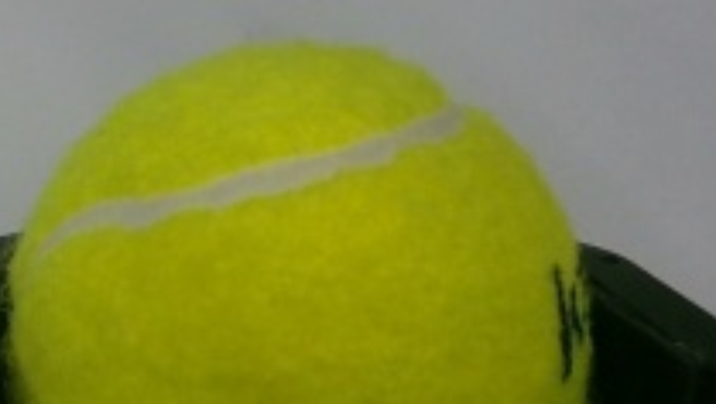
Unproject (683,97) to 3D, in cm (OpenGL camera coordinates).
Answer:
(8.0, 2.6, -20.6)

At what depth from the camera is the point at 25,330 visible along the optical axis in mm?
71

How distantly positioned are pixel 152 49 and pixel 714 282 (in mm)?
144

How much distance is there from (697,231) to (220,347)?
15.6 centimetres

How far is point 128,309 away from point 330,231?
20mm

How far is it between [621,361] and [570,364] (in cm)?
1.1

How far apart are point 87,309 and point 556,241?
0.155ft

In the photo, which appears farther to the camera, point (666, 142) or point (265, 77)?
point (666, 142)

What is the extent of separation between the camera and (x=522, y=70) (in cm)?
20.2

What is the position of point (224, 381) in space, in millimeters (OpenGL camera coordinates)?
(-12, -16, -63)

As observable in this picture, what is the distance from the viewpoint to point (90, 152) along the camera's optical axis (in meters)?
0.074

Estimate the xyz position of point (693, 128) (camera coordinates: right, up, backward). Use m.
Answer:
(0.081, 0.018, -0.203)

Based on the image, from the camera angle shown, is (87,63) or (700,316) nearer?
(700,316)

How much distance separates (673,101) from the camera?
20.5 centimetres

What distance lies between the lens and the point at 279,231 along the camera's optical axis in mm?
65

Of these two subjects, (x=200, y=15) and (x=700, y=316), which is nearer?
(x=700, y=316)

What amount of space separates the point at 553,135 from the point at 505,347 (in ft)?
0.436

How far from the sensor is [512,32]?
20.7 cm

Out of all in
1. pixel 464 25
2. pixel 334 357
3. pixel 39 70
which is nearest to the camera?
pixel 334 357

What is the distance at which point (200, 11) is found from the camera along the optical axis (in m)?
0.194

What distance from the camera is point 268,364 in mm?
63

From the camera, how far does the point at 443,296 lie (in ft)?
0.222

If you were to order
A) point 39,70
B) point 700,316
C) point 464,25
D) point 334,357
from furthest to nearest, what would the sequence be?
point 464,25 → point 39,70 → point 700,316 → point 334,357
